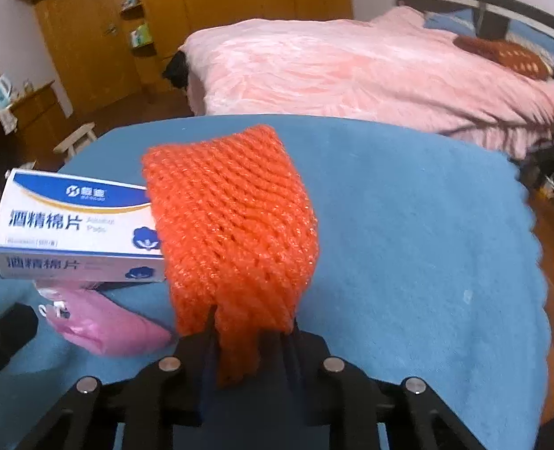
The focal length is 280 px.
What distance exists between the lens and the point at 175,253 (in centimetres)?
11.4

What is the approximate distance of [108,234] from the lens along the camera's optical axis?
0.394 feet

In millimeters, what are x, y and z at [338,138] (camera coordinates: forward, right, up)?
(260, 62, 87)

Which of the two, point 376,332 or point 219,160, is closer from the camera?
point 376,332

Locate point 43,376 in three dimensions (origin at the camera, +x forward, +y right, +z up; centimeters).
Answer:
(10.7, -15.1, -9.7)

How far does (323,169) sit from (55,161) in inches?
74.14

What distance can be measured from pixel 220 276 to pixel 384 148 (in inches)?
8.12

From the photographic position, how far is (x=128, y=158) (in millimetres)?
292

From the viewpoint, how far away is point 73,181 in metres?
0.116

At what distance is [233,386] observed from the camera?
4.36 inches

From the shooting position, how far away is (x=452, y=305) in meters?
0.126

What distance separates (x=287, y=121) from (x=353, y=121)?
0.075m

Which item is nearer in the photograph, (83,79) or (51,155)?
(51,155)

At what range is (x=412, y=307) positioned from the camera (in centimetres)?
13.0

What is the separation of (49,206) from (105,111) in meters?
3.396

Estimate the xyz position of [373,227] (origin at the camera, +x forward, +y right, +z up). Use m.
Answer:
(0.173, 0.064, -0.001)

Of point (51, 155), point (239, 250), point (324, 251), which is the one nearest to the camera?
point (239, 250)

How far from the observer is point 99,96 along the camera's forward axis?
259.9 centimetres

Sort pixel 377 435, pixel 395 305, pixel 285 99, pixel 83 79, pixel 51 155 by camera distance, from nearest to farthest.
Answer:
pixel 377 435 < pixel 395 305 < pixel 285 99 < pixel 51 155 < pixel 83 79

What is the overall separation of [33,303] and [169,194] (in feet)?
0.537

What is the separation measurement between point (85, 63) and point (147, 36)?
0.941 metres

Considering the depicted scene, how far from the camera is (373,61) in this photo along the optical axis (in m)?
0.462

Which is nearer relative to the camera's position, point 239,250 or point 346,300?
point 239,250
